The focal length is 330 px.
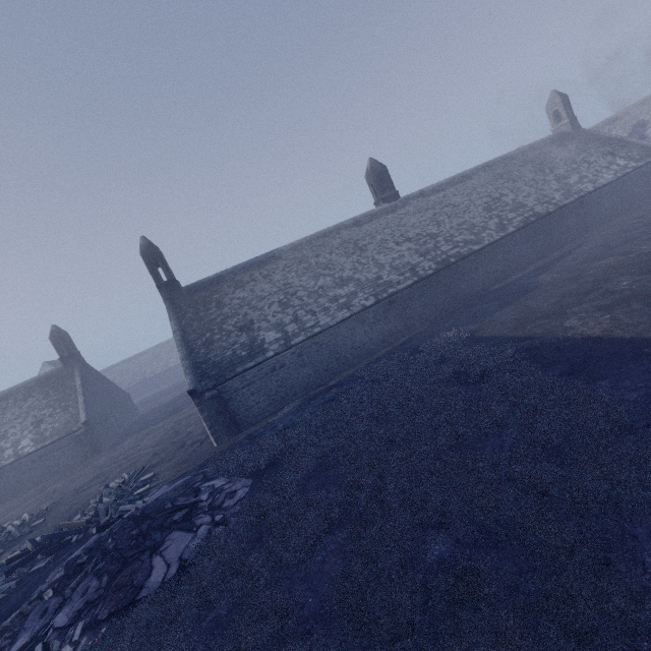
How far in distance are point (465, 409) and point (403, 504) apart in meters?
3.99

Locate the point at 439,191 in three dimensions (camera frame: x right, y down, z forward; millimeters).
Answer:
(10069, -11770, 28641)

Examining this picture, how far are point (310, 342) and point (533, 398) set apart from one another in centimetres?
1215

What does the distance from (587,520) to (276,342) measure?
49.8 feet

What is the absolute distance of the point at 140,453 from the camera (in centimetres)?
2267

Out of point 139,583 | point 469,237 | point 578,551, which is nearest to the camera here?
point 578,551

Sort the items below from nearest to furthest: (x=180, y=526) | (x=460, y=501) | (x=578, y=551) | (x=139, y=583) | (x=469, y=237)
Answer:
(x=578, y=551) → (x=460, y=501) → (x=139, y=583) → (x=180, y=526) → (x=469, y=237)

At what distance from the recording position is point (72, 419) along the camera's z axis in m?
29.4

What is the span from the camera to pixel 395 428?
9719 mm

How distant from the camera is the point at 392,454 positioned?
8750mm

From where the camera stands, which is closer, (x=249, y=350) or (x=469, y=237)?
(x=249, y=350)

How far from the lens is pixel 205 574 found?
23.9 feet

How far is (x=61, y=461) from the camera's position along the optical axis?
93.1 feet

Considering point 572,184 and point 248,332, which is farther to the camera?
point 572,184

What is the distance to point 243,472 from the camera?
12.3 meters

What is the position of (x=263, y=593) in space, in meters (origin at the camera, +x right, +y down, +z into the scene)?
(-1.24, 5.42, 6.58)

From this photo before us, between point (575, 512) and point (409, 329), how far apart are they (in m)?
15.6

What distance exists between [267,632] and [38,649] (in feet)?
20.7

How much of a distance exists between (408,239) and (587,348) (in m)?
15.7

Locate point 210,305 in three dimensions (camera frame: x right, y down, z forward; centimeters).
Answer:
(-749, -129, 2112)

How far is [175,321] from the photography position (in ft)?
66.2

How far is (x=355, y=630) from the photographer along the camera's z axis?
199 inches

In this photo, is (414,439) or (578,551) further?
(414,439)
